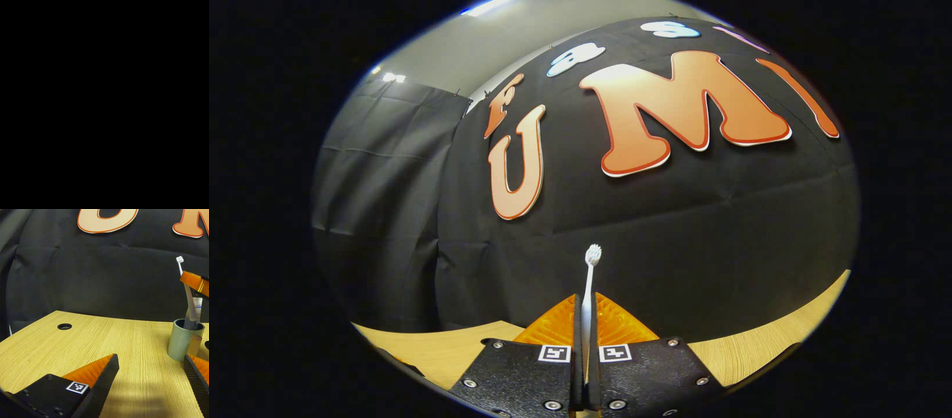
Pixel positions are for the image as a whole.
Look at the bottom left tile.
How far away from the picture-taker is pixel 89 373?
0.114 m

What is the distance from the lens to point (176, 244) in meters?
0.344

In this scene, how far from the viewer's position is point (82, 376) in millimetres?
108

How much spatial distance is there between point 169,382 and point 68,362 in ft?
0.812

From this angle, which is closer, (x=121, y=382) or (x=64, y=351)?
(x=121, y=382)

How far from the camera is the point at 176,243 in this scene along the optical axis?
342mm

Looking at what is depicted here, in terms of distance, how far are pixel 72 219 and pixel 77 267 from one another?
0.905 feet

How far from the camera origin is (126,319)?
54.7 cm

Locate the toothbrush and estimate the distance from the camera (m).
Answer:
(190, 301), 0.221 m

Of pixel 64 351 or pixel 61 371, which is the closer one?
pixel 61 371

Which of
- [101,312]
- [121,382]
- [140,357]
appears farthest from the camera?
[101,312]

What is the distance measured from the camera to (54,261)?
54.7 centimetres

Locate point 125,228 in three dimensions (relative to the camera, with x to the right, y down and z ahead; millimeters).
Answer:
(49, -360, 381)

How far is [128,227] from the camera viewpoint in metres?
0.378

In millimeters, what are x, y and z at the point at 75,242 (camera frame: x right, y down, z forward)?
(-156, -335, 475)

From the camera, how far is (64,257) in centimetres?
52.1

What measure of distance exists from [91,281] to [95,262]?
0.090 metres

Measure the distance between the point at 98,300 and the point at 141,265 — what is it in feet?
0.800

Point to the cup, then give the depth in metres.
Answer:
(184, 345), 0.251 metres
